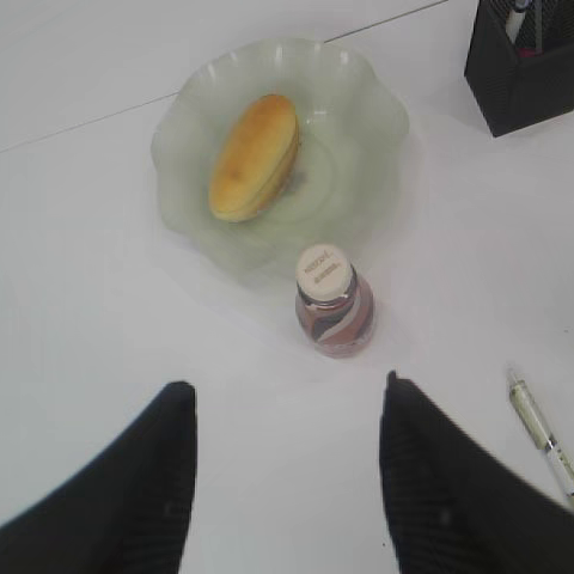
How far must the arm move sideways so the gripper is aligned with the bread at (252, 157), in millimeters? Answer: left: 24
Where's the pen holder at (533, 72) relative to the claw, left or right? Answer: right
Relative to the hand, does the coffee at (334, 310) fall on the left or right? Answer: right
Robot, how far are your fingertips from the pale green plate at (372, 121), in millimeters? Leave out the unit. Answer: 422
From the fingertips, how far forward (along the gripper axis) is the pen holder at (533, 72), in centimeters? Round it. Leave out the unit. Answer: 36
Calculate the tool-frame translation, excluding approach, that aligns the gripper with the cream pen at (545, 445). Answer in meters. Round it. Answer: right: 0.19 / down: 0.21
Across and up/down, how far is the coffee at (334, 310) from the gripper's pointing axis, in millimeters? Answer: right: 32 / down: 83
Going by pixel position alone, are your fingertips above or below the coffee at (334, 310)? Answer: below
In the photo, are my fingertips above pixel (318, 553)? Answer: yes
